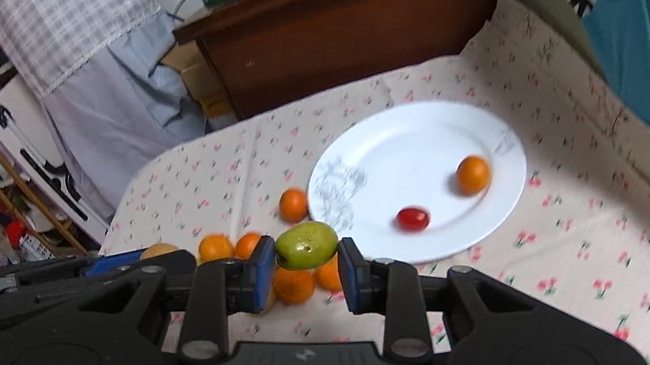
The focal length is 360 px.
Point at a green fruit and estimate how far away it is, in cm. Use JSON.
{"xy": [308, 246], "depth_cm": 14.2}
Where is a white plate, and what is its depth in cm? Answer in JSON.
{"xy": [400, 158], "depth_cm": 34.3}
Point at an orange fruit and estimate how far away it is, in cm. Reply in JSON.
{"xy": [472, 175], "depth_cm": 25.9}
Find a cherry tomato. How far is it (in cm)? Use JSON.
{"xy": [411, 218], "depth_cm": 26.4}
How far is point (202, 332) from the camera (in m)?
0.063
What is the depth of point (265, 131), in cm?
47.9
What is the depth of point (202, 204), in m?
0.414
